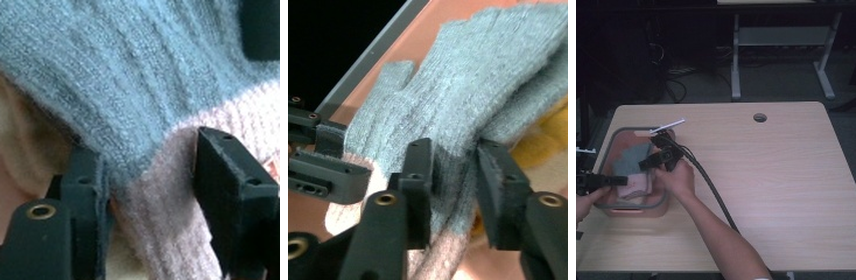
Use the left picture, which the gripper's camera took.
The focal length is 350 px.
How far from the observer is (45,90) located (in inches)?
3.18

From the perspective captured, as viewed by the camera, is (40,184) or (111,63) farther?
(40,184)

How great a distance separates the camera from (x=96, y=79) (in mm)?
85

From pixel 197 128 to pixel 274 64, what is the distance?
45 mm

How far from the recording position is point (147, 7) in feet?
0.323

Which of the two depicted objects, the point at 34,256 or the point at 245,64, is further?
the point at 245,64

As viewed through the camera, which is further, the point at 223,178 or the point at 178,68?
the point at 178,68

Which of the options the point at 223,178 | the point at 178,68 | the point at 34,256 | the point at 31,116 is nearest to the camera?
the point at 34,256

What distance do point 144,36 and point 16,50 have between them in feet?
0.115

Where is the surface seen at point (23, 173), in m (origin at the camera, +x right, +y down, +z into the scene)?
(-0.055, 0.016, 0.160)

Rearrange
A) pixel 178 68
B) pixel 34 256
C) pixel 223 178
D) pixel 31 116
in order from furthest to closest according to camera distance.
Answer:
pixel 31 116, pixel 178 68, pixel 223 178, pixel 34 256

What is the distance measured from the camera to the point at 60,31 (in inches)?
3.33

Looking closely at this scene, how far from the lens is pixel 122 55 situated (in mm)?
92

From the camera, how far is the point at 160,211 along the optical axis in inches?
3.61

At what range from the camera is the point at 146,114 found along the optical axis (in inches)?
3.61

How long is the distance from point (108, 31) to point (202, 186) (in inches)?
1.89

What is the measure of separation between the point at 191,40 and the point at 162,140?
38 mm

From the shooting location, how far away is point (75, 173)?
7.6 cm

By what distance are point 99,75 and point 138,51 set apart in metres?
0.015

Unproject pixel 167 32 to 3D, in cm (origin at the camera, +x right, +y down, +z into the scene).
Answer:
(0.8, -3.1, 10.0)

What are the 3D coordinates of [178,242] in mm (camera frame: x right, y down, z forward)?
(10, 27, 93)

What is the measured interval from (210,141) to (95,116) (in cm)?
2.9

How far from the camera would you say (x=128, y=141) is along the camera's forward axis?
0.087m
